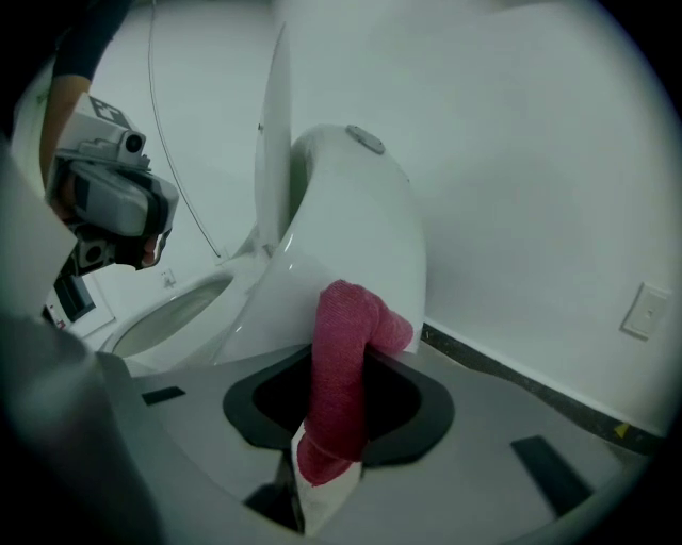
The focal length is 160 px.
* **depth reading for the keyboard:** not in frame
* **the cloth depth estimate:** 8.2 cm
